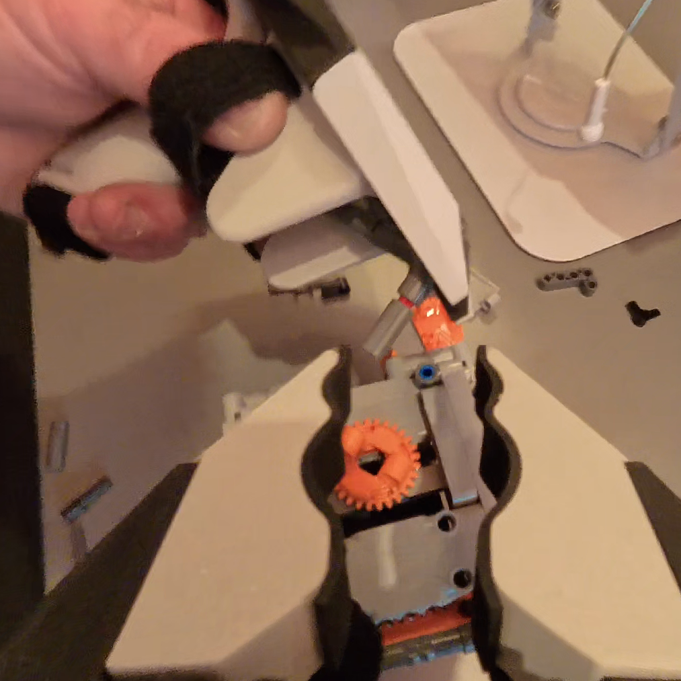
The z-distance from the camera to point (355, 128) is 143 mm.
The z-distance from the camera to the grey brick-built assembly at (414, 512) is 154 mm.
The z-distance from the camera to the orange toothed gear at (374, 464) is 160 mm.
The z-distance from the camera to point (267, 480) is 89 mm.
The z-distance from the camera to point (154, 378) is 301 mm.
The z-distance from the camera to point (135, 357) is 308 mm.
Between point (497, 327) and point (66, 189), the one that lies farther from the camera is point (497, 327).
